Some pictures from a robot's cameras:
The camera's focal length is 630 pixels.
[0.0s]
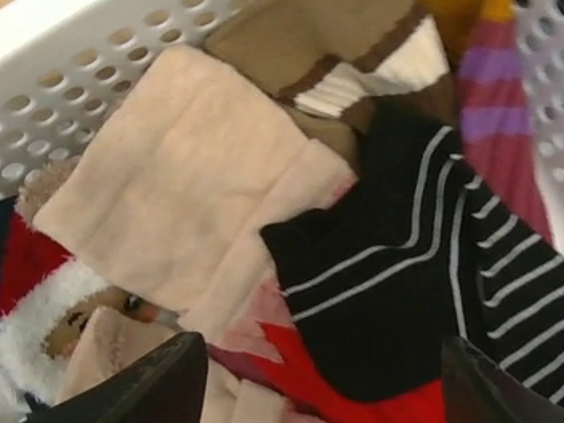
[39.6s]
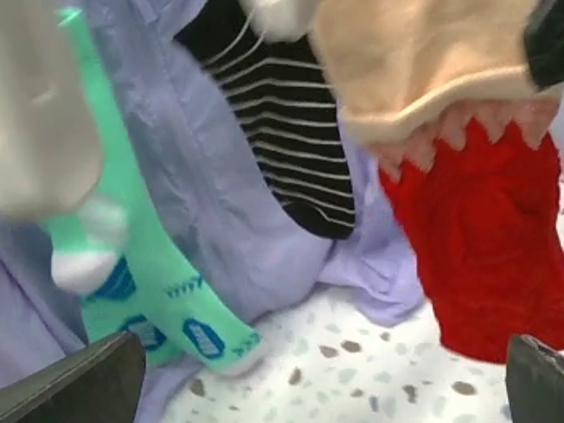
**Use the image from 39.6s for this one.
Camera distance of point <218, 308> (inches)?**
23.4 in.

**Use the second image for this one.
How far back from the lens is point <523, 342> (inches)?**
5.1 in.

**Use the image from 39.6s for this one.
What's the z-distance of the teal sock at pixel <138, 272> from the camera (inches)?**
22.5 in.

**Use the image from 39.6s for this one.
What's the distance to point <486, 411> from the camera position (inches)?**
19.8 in.

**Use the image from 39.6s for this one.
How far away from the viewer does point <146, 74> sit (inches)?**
20.2 in.

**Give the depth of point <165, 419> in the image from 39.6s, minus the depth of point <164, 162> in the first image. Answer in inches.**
15.9 in.

